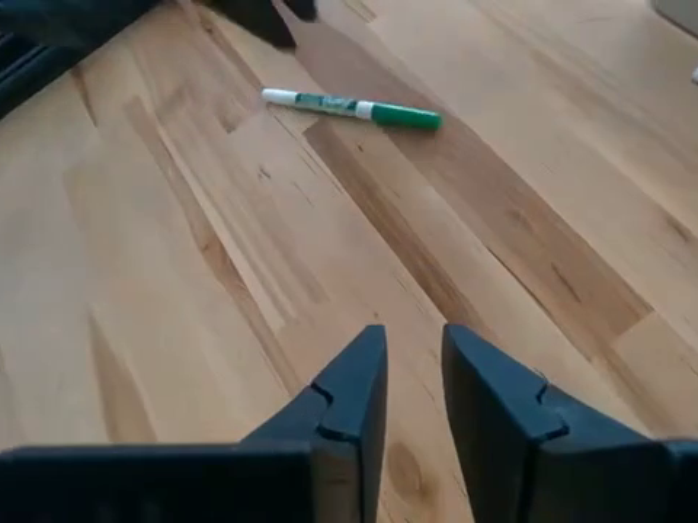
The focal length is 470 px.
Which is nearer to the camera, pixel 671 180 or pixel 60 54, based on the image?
pixel 671 180

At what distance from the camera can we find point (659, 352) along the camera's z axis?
0.23 meters

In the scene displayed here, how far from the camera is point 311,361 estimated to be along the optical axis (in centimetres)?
27.8

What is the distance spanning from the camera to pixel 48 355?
0.34m

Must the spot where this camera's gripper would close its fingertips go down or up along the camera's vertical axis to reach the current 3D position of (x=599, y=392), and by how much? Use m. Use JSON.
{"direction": "down", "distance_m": 0.047}

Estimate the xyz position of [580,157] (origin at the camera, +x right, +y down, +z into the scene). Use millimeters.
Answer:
(137, -61, 272)

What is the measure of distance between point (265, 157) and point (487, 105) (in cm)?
15.6

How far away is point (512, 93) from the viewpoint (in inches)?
11.78

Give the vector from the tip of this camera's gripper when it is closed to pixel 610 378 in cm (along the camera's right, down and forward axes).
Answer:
(11.4, 4.0, 12.1)

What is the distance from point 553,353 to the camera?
24.1cm

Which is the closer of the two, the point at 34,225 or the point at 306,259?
the point at 306,259

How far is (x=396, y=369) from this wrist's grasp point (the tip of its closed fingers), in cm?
16.0

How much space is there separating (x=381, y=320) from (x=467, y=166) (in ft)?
0.36

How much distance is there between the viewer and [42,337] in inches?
13.49

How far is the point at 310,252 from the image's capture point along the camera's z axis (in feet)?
0.99

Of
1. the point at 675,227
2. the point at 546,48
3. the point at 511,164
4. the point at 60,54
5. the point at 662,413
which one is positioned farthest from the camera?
the point at 60,54

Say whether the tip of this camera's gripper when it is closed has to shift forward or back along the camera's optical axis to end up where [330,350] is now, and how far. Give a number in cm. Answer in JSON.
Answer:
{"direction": "forward", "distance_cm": 16.9}

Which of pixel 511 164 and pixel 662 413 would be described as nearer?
pixel 662 413

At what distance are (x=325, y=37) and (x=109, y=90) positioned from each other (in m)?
0.19

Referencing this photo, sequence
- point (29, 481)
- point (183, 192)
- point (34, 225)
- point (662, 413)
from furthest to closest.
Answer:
point (34, 225), point (183, 192), point (662, 413), point (29, 481)

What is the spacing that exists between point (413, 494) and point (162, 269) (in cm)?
21.8

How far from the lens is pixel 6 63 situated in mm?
439

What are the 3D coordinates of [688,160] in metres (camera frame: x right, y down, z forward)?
(0.189, -0.057, 0.252)

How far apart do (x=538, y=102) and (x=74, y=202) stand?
13.74 inches

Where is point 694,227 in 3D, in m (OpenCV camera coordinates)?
(0.183, -0.018, 0.240)

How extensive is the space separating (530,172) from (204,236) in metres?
0.22

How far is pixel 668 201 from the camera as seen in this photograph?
0.816 feet
